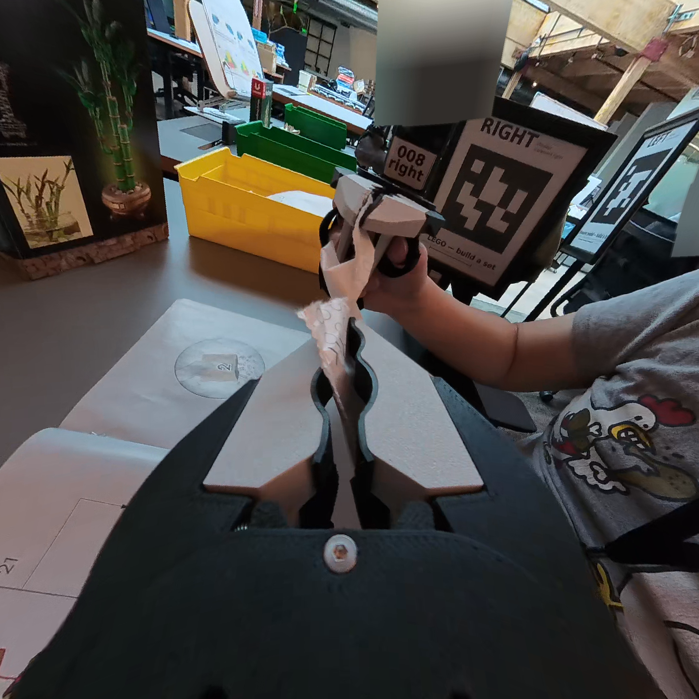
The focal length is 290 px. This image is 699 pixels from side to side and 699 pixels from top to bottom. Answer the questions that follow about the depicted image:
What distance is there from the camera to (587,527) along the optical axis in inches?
10.37

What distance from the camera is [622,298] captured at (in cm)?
33.2

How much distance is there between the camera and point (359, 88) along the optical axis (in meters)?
4.873

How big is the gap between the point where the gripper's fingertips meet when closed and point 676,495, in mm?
290

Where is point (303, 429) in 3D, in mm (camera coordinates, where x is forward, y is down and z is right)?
(78, 21, -12)

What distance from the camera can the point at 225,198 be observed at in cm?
44.4

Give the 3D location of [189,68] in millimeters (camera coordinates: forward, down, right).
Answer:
(3730, -3568, -2035)

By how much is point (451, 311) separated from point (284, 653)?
0.360 m

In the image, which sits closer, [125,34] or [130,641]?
[130,641]

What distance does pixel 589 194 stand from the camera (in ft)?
7.661

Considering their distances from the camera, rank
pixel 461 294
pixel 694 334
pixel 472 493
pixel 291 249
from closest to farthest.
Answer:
pixel 472 493 < pixel 694 334 < pixel 291 249 < pixel 461 294

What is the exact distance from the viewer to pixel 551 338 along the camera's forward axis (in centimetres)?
36.3

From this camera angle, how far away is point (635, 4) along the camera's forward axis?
4411 mm

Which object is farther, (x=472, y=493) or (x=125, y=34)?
(x=125, y=34)

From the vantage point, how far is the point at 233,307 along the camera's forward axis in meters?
0.394

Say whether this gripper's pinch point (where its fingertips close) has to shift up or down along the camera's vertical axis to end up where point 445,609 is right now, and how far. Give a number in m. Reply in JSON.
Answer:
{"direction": "down", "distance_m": 0.053}

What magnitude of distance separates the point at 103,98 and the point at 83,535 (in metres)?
0.411

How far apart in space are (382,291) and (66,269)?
1.225 ft

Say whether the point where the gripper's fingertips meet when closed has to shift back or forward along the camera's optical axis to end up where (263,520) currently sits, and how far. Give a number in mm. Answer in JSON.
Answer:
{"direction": "back", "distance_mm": 95}

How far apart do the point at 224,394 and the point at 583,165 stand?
637mm

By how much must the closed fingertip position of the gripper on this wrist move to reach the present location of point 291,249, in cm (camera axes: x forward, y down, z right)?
(34.3, -15.5, -9.8)

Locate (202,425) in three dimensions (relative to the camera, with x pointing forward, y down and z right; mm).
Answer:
(79, 21, -40)

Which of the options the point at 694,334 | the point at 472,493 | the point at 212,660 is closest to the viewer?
the point at 212,660

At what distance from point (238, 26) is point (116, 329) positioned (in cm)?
140.3

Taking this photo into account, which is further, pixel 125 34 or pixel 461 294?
pixel 461 294

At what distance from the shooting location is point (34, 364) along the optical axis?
257 millimetres

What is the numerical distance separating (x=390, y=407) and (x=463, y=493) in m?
0.029
